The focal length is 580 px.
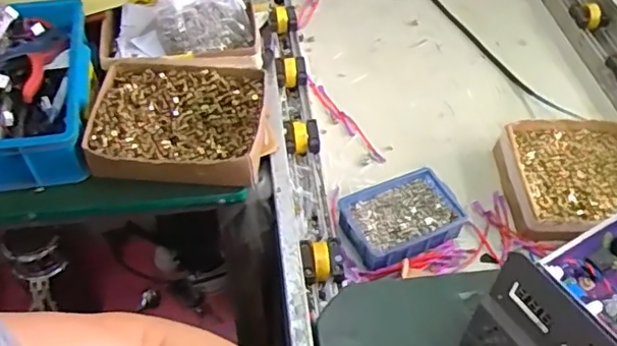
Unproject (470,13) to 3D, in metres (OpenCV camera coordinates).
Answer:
(0.322, -0.316, 1.142)

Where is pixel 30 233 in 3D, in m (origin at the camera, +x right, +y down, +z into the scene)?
(-0.407, 0.089, 0.844)

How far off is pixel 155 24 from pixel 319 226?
38.6cm

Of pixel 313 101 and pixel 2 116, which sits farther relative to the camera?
pixel 313 101

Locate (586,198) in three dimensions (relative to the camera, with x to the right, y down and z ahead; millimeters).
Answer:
(383, 36, 793)

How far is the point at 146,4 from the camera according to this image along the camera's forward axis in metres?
0.929

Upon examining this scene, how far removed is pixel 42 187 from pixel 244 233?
0.848 ft

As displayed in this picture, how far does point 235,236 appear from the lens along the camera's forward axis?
75.6cm

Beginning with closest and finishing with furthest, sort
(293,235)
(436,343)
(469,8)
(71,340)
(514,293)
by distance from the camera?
(71,340) → (514,293) → (436,343) → (293,235) → (469,8)

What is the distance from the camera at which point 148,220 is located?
0.971 meters

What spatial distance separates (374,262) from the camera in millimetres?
727

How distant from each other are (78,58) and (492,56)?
703 millimetres

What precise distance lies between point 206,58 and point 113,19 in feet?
0.538

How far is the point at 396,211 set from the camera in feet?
2.513

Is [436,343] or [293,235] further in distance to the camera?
[293,235]

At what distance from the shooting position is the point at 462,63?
103.2 cm

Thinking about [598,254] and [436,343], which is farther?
[436,343]

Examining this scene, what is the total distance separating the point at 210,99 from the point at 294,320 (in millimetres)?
327

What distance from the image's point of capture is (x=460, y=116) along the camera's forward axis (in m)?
0.947

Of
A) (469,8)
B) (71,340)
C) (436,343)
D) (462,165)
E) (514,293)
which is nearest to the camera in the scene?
(71,340)

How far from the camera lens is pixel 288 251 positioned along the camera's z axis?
2.164 feet

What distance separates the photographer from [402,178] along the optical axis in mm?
787
